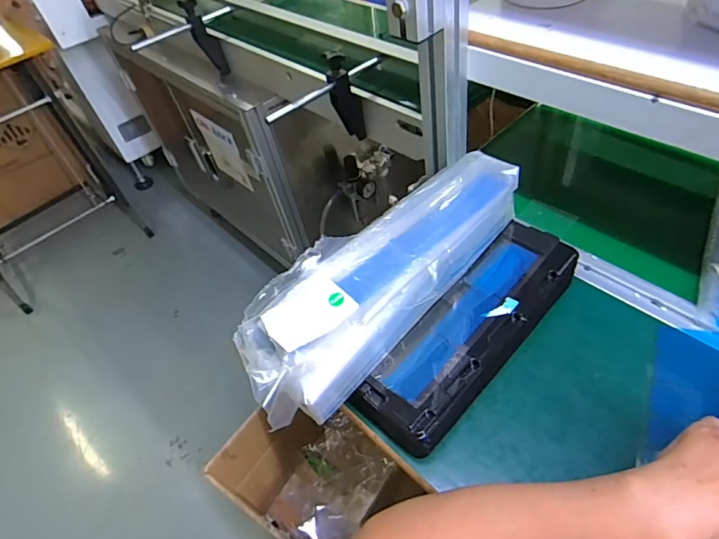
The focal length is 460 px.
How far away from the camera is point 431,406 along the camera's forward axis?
0.409 m

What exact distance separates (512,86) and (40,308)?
1713mm

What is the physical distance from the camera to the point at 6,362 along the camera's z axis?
147.8 centimetres

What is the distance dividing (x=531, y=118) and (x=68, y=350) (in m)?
1.480

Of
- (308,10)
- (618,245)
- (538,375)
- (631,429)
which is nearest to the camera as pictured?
(631,429)

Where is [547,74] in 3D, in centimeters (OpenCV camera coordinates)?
(19.2, -19.9, 45.8)

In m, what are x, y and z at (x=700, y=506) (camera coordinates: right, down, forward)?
(0.230, 0.159, 0.297)

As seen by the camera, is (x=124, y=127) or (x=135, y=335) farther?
(x=124, y=127)

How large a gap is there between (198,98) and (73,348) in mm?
923

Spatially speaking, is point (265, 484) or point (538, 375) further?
point (265, 484)

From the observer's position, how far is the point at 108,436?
126.1 centimetres

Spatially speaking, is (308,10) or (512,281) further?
(308,10)

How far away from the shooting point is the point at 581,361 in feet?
1.523

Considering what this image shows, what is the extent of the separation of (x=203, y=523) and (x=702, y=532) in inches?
43.91

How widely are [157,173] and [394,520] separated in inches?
78.08

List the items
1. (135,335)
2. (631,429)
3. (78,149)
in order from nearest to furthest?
1. (631,429)
2. (135,335)
3. (78,149)

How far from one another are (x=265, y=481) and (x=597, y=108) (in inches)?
37.87

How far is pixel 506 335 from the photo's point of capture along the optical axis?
0.457m

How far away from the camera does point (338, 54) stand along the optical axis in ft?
2.258

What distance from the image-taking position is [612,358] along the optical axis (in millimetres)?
461

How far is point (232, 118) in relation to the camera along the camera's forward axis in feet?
3.295

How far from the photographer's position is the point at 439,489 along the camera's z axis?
41.5 centimetres

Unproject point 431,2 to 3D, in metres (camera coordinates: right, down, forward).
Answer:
(0.069, -0.253, 0.434)
